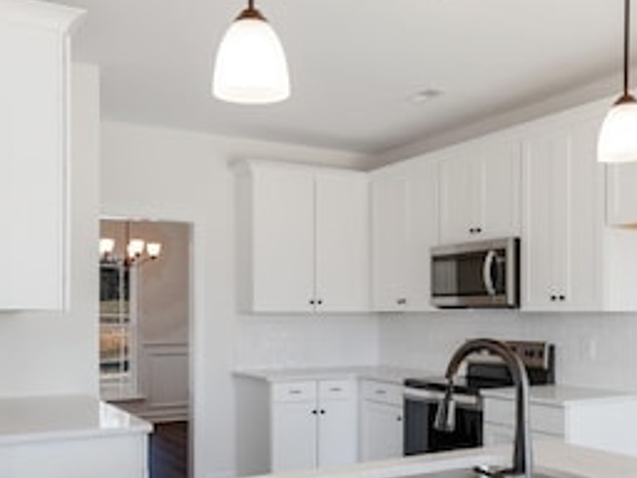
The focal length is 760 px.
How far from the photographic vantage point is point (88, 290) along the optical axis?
394cm

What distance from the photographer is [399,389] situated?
4.69 m

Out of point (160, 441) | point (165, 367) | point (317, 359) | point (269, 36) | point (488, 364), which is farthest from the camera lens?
point (165, 367)

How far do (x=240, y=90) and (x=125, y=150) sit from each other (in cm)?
354

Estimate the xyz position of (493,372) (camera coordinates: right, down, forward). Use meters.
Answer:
(1.04, 0.80, 4.47)

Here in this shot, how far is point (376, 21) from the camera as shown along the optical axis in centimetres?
337

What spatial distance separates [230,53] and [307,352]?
4.04m

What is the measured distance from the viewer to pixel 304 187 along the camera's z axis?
5.28 meters

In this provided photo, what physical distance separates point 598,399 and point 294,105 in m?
2.41

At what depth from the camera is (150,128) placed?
16.7 ft

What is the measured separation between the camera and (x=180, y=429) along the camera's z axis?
785cm

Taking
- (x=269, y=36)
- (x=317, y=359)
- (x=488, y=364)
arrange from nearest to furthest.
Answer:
1. (x=269, y=36)
2. (x=488, y=364)
3. (x=317, y=359)

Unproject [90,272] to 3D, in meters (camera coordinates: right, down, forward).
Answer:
(-1.19, 0.19, 3.93)

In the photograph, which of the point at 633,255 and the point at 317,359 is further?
the point at 317,359

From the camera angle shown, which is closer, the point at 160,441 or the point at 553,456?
the point at 553,456

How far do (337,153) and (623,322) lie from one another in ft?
8.60

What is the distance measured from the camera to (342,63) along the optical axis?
3.91 m

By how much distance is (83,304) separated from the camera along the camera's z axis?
3924 mm

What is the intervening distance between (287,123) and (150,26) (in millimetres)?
1746

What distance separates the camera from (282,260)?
513 cm

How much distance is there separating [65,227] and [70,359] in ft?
4.57

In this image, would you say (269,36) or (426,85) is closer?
(269,36)

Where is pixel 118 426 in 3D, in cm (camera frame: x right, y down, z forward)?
(-73, 69, 268)
